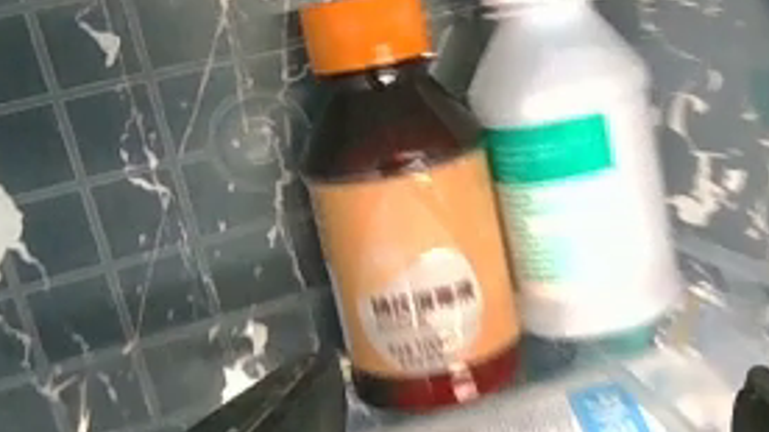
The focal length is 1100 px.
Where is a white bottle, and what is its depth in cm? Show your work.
Position in the image: (561, 90)
Edges: (489, 152), (649, 116)
Size in the image = sqrt((649 - 489)^2 + (152 - 116)^2) = 164 px
True size ≈ 4.0 cm
Depth = focal length * true size / size in the image = 1100 * 4.0 / 164 = 26.8 cm
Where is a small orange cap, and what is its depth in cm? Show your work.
Position in the image: (371, 29)
Edges: (308, 44), (425, 17)
Size in the image = sqrt((425 - 308)^2 + (44 - 17)^2) = 120 px
True size ≈ 2.7 cm
Depth = focal length * true size / size in the image = 1100 * 2.7 / 120 = 24.8 cm
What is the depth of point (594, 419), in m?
0.30
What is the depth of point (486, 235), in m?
0.26
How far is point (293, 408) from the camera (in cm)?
12.1
